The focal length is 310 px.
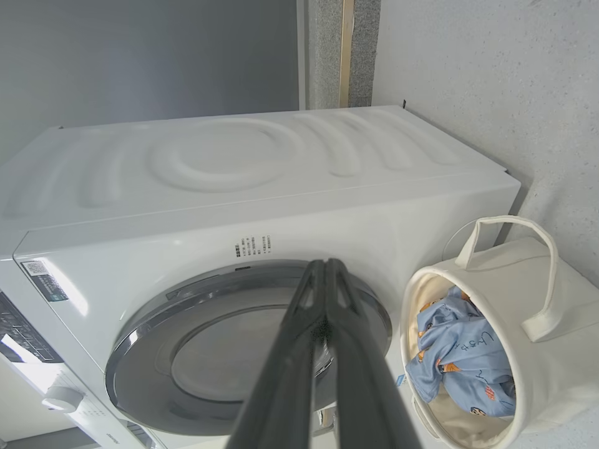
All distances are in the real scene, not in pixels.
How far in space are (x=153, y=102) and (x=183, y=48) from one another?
0.215 meters

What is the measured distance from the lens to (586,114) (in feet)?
1.358

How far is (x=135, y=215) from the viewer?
1.382 ft

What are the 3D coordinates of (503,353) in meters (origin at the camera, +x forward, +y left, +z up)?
(0.394, -0.288, -0.183)

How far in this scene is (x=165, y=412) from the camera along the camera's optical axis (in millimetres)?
593

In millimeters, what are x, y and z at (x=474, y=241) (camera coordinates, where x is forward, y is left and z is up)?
(440, -264, -25)

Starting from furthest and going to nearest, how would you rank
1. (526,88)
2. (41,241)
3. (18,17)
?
(18,17) > (526,88) > (41,241)

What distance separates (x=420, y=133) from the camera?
2.384 feet

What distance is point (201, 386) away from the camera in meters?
0.624

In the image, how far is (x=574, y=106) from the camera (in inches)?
16.97

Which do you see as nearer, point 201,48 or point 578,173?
point 578,173

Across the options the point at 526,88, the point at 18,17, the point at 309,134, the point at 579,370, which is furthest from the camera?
the point at 18,17

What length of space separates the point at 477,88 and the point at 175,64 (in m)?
0.994

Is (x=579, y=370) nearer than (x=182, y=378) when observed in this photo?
Yes

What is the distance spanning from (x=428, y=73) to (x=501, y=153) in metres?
0.337

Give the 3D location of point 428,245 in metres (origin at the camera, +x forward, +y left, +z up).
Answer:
(0.525, -0.228, -0.036)

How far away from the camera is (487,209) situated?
51.0 cm

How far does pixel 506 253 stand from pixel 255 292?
40.0 centimetres

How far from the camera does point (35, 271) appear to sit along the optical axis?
0.397 m

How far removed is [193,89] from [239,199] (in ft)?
3.046

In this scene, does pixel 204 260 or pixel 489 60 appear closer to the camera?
pixel 204 260

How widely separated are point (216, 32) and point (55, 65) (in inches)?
20.38

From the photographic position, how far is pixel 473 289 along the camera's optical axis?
368 millimetres
